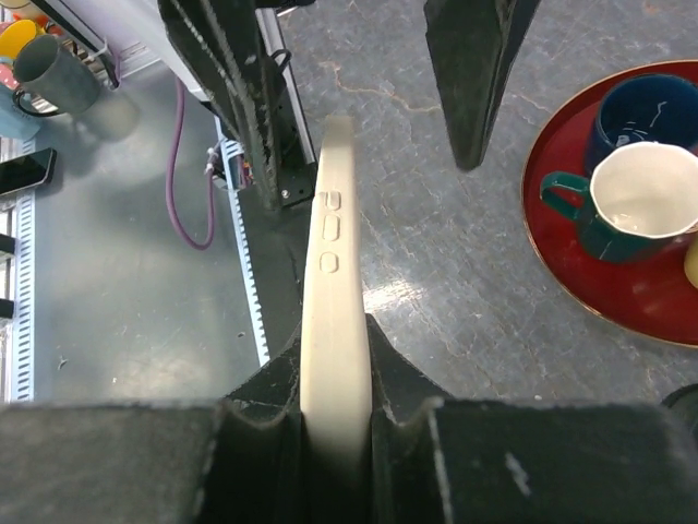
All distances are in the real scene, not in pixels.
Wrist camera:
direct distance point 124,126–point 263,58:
67.1 centimeters
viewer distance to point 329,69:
60.3 centimeters
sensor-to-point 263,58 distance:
12.4 centimeters
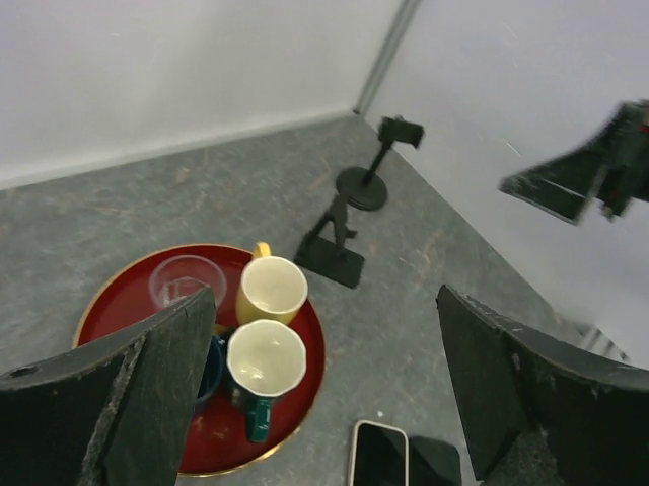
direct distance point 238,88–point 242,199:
21.7 centimeters
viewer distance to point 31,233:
53.1 centimeters
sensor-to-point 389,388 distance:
56.8 centimeters
